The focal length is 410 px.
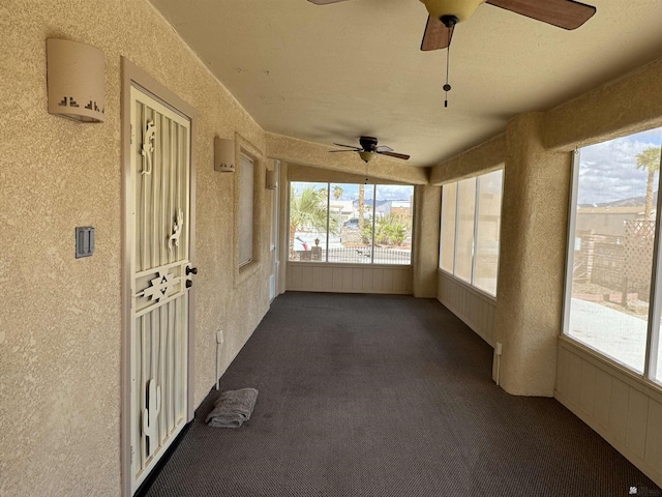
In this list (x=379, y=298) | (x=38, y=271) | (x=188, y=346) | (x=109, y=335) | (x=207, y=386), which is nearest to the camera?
(x=38, y=271)

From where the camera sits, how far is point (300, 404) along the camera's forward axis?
3258mm

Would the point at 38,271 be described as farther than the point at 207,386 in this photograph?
No

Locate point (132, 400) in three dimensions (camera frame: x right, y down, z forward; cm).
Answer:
(-99, 75, 206)

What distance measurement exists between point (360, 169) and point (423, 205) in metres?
1.81

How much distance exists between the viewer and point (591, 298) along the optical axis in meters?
3.11

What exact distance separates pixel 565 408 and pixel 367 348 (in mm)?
2033

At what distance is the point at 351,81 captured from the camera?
2957 mm

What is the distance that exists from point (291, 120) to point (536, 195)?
2551 millimetres

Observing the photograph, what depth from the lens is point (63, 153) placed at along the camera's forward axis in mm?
1467

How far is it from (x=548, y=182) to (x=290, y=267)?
5.55 m

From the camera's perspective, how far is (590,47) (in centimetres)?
212

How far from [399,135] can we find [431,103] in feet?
4.54

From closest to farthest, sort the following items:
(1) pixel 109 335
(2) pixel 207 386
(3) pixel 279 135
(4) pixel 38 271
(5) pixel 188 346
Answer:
(4) pixel 38 271 < (1) pixel 109 335 < (5) pixel 188 346 < (2) pixel 207 386 < (3) pixel 279 135

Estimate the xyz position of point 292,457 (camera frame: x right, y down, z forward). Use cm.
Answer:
(-24, 128, 255)

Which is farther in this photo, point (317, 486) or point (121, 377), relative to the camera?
point (317, 486)

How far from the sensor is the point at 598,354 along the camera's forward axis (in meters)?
2.96

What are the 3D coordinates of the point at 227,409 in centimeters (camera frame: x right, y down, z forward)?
(-75, 115, 296)

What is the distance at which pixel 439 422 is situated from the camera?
303 cm

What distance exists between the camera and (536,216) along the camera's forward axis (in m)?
3.36

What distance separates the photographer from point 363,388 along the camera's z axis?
3604 millimetres

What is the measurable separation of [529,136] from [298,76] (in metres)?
1.90

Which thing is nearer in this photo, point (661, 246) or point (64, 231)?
point (64, 231)
